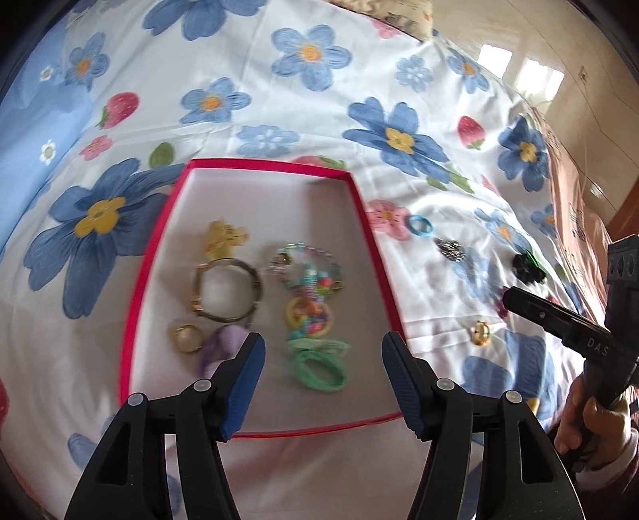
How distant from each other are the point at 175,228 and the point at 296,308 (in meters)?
0.161

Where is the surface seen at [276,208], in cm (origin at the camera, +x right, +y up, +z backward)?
(-5.5, 7.7, -29.2)

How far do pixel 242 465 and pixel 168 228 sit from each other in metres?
0.236

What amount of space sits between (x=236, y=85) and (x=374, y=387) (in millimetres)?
597

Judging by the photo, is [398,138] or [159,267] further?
[398,138]

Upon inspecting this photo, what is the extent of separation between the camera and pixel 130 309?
0.149 m

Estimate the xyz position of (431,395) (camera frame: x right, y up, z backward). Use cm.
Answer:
(3.6, -4.0, -6.8)

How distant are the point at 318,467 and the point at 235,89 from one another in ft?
2.081

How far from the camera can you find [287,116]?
46.8 cm

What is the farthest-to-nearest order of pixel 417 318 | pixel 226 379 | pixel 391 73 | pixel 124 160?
pixel 391 73 → pixel 124 160 → pixel 417 318 → pixel 226 379

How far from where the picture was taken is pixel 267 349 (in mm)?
193

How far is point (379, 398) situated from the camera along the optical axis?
0.185 meters

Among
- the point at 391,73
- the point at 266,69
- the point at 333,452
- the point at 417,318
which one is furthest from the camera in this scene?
the point at 391,73

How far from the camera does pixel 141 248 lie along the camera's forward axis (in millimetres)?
219

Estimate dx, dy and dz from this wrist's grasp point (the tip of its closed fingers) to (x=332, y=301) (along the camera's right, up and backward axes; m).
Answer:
(0.009, 0.008, -0.103)

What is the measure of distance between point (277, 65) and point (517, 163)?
81.7 centimetres

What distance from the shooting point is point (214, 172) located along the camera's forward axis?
29.5cm

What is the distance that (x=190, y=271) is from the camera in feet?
0.702

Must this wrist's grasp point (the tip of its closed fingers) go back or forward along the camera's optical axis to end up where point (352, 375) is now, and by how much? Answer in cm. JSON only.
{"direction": "forward", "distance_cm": 6.4}

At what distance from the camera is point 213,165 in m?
0.290

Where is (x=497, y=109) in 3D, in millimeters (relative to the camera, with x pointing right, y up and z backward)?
(590, 547, -542)

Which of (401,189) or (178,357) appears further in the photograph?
(401,189)

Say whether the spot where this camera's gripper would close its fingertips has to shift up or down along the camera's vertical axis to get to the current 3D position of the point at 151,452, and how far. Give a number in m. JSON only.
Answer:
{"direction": "down", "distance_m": 0.018}

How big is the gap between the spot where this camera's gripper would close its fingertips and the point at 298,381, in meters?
0.075

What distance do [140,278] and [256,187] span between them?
0.192 metres

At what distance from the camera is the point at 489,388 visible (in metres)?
0.204

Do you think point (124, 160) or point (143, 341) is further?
point (124, 160)
